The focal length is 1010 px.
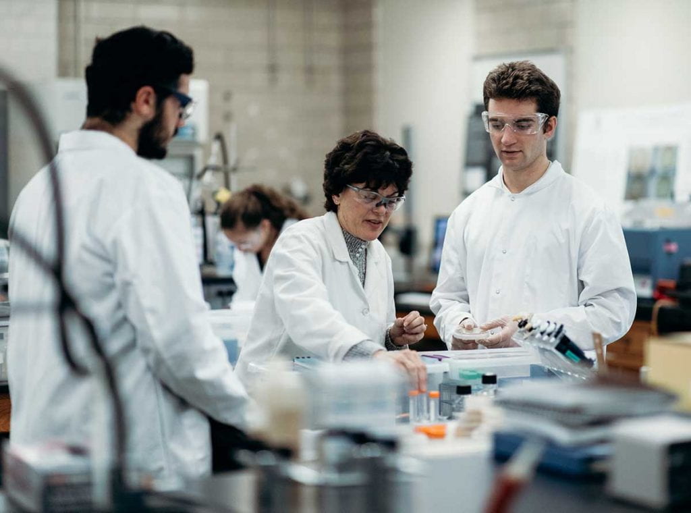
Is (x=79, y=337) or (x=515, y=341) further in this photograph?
(x=515, y=341)

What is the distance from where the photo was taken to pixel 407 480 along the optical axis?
4.86 ft

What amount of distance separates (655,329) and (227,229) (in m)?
2.14

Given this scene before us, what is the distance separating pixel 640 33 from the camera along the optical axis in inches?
239

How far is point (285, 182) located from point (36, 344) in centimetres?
626

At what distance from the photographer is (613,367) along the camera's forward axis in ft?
17.4

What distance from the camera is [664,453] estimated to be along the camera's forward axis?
4.73 feet

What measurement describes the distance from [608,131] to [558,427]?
4.80m

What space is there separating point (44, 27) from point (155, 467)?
5.83 m

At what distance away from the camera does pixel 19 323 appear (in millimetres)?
1985

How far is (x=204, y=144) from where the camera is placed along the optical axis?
7152 millimetres

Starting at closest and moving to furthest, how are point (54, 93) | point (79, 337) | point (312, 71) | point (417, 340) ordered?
point (79, 337), point (417, 340), point (54, 93), point (312, 71)

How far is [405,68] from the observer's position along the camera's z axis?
302 inches

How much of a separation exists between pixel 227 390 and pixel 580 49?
4981 mm

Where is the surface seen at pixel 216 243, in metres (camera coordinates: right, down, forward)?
(-0.75, -0.08, 5.86)

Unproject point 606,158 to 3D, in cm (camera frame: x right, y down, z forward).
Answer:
(157, -59, 606)

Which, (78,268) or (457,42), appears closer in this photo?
(78,268)

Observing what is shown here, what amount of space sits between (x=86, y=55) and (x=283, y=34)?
1596mm

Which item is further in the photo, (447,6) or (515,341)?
(447,6)

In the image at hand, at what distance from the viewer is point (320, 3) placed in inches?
324

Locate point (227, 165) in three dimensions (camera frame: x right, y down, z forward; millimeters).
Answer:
(-772, -599, 6602)

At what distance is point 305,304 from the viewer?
2.45 m

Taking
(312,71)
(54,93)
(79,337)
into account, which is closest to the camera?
(79,337)
